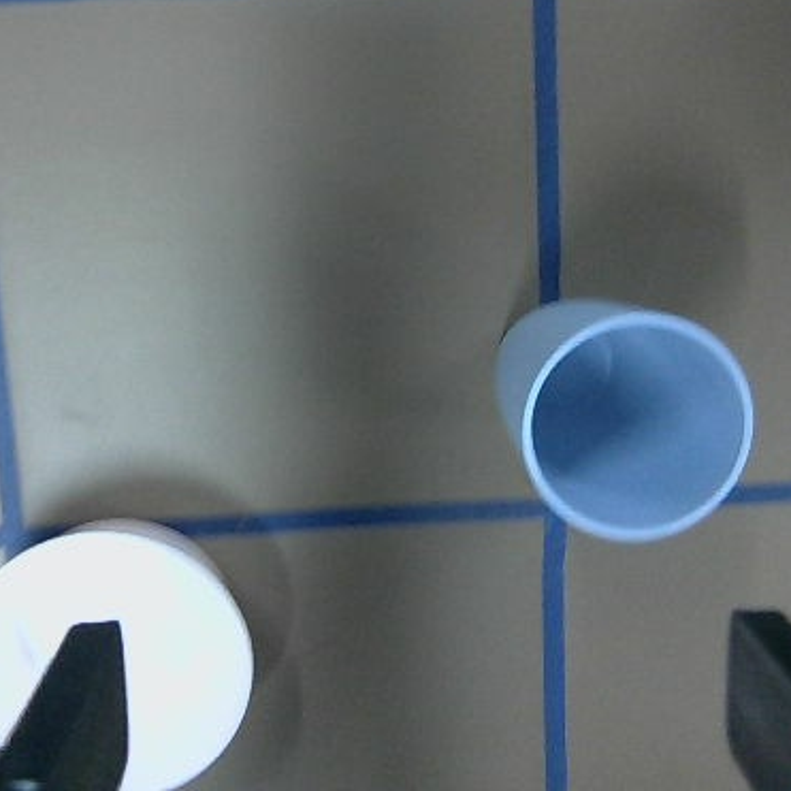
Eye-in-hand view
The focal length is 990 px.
L/R offset from the fingertips to the cup seen at (623, 401): 4 in right
the cup seen at (623, 401) forward offset from the jaw tips along the tool axis: 11 in
